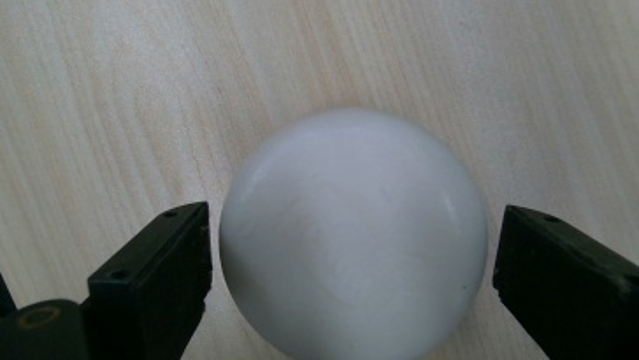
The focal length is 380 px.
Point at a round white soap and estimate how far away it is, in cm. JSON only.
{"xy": [353, 220], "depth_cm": 8.9}
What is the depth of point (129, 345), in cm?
6.5
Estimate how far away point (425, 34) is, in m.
0.12
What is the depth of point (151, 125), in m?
0.12
